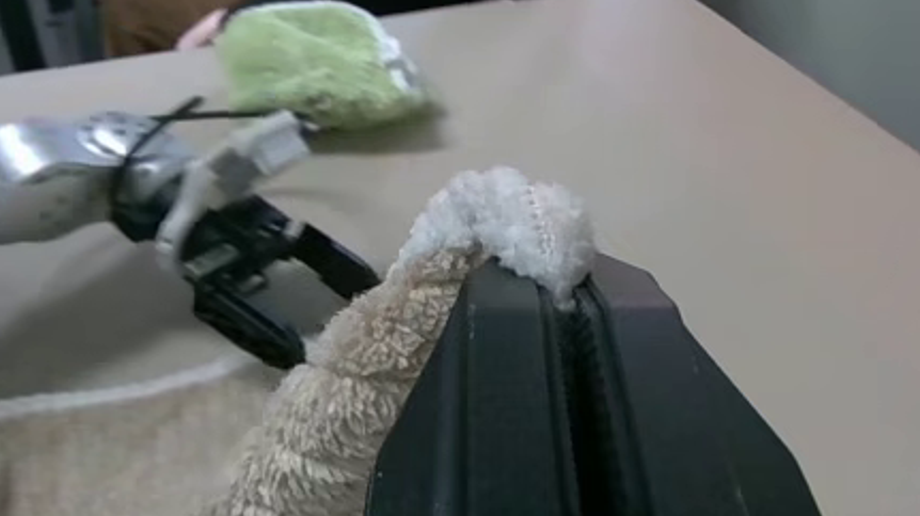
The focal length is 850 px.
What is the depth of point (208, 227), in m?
0.428
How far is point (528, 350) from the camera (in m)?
0.073
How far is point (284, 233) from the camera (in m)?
0.445
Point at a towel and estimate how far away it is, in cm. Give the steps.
Pixel: (323, 60)
Opposite edges: (223, 65), (410, 65)
Size in the image = 410 - 223 = 187 px
True size: about 14.0 cm
Distance from the camera = focal length * true size / size in the image = 850 * 14.0 / 187 = 63.6 cm
